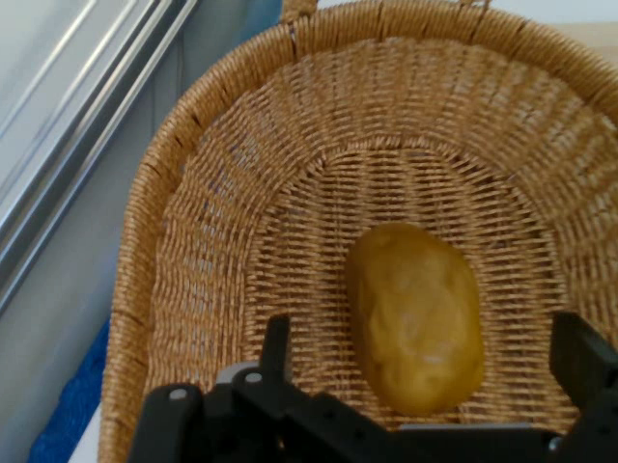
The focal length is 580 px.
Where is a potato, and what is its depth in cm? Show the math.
Pixel: (415, 317)
Opposite edges: (405, 223), (426, 416)
Size in the image = √((426 - 405)² + (416 - 223)²) = 194 px
True size ≈ 9.3 cm
Depth = focal length · true size / size in the image = 580 · 9.3 / 194 = 27.8 cm
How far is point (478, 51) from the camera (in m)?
0.316
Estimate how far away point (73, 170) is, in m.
0.436
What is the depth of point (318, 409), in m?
0.111
